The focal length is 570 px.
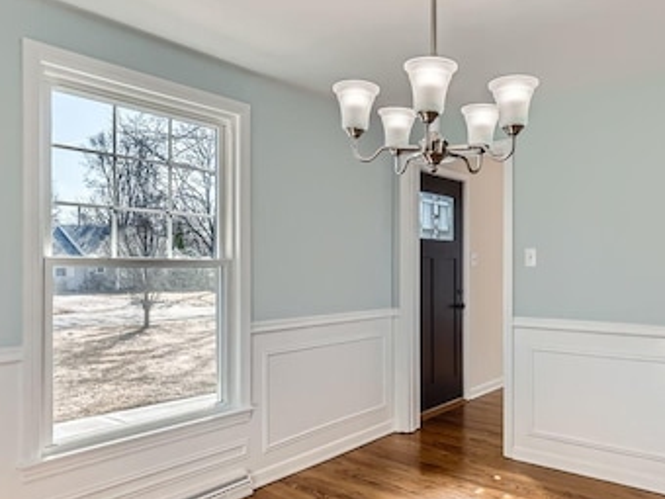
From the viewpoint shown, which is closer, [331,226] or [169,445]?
[169,445]

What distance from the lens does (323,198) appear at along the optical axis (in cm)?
386

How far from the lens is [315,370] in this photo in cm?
377

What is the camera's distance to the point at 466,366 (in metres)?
5.50

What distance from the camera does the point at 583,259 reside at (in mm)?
3530

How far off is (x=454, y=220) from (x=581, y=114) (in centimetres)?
190

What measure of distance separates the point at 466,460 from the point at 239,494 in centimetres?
153

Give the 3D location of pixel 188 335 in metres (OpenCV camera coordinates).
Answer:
(-0.76, 0.47, 3.13)

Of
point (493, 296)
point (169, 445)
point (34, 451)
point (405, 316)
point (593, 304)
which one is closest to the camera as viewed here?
point (34, 451)

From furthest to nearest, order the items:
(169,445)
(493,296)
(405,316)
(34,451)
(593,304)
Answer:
(493,296)
(405,316)
(593,304)
(169,445)
(34,451)

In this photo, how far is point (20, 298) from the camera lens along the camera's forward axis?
2.47 meters

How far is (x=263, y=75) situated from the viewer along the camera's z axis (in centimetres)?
349

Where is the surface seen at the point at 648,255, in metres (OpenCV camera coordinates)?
(1.88, 0.04, 3.27)

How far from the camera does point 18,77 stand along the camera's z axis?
2530mm

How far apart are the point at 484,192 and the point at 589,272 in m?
2.31

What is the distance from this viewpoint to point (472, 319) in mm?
5578

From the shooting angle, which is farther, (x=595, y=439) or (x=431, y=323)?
(x=431, y=323)

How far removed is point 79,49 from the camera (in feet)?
8.96

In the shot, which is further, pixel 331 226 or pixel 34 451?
pixel 331 226

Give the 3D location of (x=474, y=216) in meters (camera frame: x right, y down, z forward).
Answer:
(1.40, -0.31, 5.57)

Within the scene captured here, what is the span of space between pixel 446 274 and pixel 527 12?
297cm

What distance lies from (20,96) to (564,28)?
2409 mm

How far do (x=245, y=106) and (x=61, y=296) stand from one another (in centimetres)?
144
